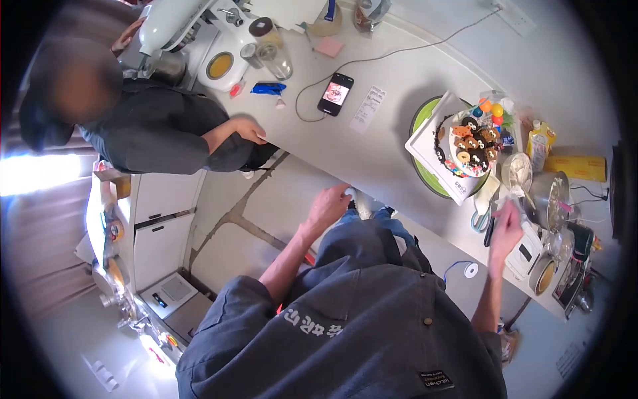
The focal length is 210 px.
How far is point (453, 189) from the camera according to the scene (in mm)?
455

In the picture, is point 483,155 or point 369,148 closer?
point 483,155

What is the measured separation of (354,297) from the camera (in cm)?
24.6

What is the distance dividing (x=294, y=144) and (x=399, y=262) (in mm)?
477

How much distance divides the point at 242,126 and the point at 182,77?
407 millimetres

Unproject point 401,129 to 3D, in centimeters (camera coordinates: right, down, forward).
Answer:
(28.1, -20.5, 58.8)

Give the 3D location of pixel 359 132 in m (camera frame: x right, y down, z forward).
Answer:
(0.144, -0.194, 0.612)

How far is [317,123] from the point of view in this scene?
2.081 feet

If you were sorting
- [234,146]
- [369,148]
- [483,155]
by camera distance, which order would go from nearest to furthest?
[483,155], [369,148], [234,146]

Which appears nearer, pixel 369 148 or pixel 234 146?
pixel 369 148

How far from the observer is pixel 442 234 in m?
0.614

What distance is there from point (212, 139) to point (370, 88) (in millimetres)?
534

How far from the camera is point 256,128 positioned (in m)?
0.646

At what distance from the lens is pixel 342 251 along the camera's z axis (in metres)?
0.444

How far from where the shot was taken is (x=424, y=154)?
18.20 inches

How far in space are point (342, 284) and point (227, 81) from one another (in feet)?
2.467

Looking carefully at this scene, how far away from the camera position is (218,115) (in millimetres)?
635

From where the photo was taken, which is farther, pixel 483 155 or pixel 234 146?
pixel 234 146

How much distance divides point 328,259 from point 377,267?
0.144m

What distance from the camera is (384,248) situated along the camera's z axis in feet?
1.446

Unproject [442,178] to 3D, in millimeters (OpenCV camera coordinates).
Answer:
(338, -42, 459)

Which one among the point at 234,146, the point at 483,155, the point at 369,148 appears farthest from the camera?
the point at 234,146

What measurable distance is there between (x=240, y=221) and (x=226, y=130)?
1121mm
